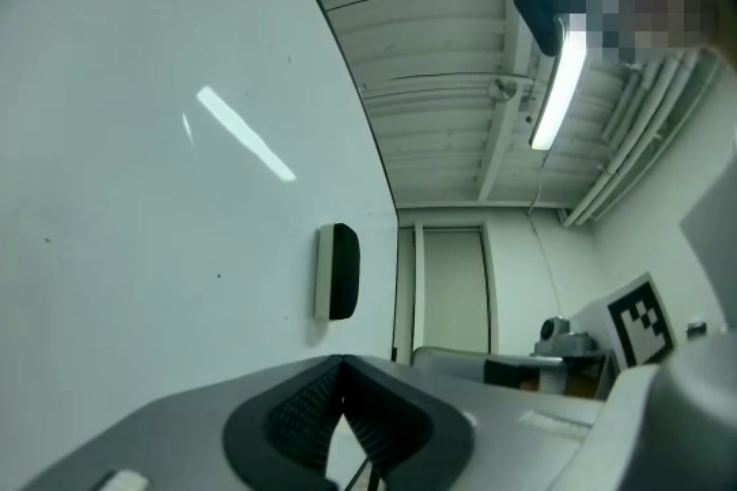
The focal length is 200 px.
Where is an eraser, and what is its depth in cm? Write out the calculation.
Location: (337, 272)
Edges: (335, 320), (339, 223)
Size in the image = sqrt((339 - 335)**2 + (320 - 223)**2) = 97 px
Physical size ~ 10.6 cm
Depth = focal length * physical size / size in the image = 200 * 10.6 / 97 = 21.9 cm
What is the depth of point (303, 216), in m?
0.205
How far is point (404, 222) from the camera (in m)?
2.170
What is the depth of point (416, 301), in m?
1.846
